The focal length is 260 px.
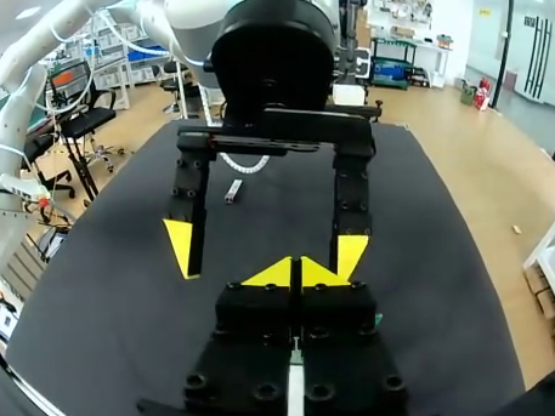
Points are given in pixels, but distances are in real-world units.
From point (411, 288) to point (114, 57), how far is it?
4720 millimetres

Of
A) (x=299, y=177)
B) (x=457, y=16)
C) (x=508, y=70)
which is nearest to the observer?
(x=299, y=177)

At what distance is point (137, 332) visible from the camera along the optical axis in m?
0.247

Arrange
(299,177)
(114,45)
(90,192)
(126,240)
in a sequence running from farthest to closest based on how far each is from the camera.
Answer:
(114,45) → (90,192) → (299,177) → (126,240)

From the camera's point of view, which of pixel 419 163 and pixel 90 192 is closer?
pixel 419 163

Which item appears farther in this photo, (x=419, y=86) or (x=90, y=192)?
(x=419, y=86)

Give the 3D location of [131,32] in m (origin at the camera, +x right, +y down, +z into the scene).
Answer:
(-2.637, -2.824, 3.089)

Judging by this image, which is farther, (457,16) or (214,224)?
(457,16)

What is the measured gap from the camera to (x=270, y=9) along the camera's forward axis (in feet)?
0.310

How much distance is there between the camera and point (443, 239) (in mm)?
326

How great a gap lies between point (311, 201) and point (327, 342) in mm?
344

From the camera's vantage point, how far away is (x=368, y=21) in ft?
9.405

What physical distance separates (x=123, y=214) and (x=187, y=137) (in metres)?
0.320

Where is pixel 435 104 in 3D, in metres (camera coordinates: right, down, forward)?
(2.054, -1.296, 2.682)

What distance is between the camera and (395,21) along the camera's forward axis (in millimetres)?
2812

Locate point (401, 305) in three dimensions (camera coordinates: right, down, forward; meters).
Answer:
(0.141, 0.121, 0.265)

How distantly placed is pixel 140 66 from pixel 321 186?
15.835 ft

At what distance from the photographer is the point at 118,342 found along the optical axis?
0.763 feet

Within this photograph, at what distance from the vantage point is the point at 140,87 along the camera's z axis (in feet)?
12.383

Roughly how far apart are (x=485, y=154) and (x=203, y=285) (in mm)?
2571

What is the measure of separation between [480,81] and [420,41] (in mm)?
1162

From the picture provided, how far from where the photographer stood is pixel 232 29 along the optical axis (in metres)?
0.097

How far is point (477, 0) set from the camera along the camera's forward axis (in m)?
2.160
